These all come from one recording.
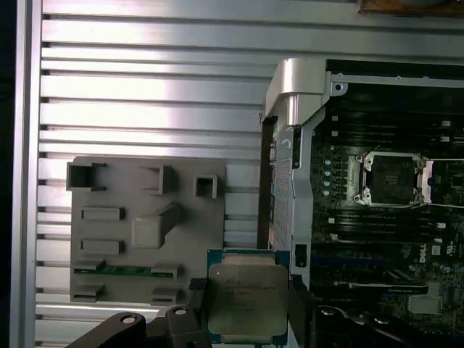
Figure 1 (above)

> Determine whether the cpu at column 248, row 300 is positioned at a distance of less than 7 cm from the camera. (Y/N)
N
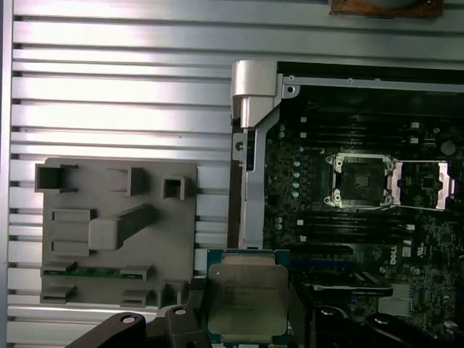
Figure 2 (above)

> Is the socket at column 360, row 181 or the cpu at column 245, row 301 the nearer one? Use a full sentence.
Measured from the camera, the closer of the socket at column 360, row 181 and the cpu at column 245, row 301 is the cpu.
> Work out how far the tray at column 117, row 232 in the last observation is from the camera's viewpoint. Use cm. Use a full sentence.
The depth of the tray at column 117, row 232 in the last observation is 27.1 cm.
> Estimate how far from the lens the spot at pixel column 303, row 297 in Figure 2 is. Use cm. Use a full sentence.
The range from the camera to the spot at pixel column 303, row 297 in Figure 2 is 13.2 cm.
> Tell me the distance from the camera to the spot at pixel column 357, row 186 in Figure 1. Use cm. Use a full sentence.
The distance between the lens and the spot at pixel column 357, row 186 in Figure 1 is 39.1 cm.
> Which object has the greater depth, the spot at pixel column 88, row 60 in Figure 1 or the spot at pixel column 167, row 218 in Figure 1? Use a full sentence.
Between the spot at pixel column 88, row 60 in Figure 1 and the spot at pixel column 167, row 218 in Figure 1, the greater distance from the camera belongs to the spot at pixel column 88, row 60 in Figure 1.
